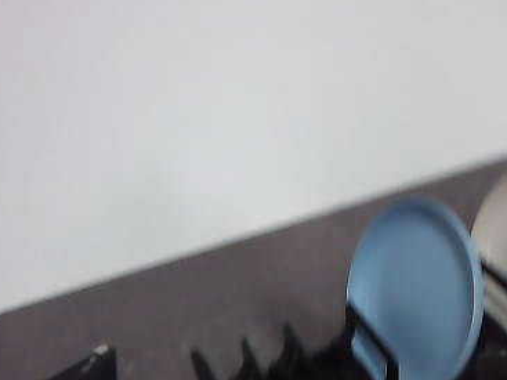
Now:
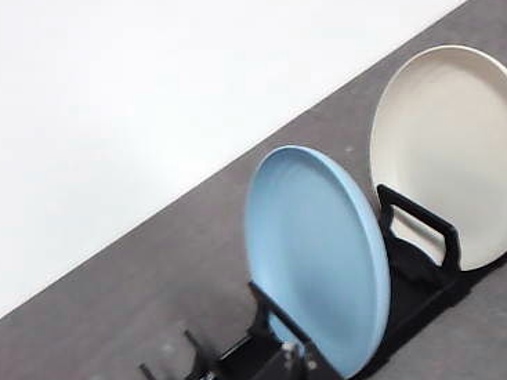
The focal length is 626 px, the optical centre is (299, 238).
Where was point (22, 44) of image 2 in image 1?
[213, 62]
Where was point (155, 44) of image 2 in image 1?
[312, 92]
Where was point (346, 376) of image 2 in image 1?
out of view
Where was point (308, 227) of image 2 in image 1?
[413, 269]
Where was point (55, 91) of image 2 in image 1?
[223, 106]
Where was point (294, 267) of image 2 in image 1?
[389, 301]
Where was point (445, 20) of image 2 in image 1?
out of view
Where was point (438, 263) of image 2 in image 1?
out of view
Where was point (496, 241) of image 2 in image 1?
out of view
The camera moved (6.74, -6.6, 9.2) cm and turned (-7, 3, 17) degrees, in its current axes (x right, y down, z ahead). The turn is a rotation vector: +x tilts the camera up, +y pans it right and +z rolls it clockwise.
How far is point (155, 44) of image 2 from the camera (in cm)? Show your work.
In image 1: (312, 92)
Lens distortion: small
Without the rotation = (312, 92) rotated by (7, -3, -17) degrees = (223, 17)
Disparity in x = 223 - 155 = 68 px
Pixels from centre = 223 - 299 = -76 px
Depth = (focal length · move right - pixels from centre · move ahead) / disparity = (626 · 6.74 - (-76) · 9.2) / 68 = (4219.24 - (-699.2)) / 68 = 4918.44 / 68 = 72.3 cm
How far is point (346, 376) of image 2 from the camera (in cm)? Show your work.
In image 1: out of view, so can't triangulate
Depth ≈ 50.9 cm
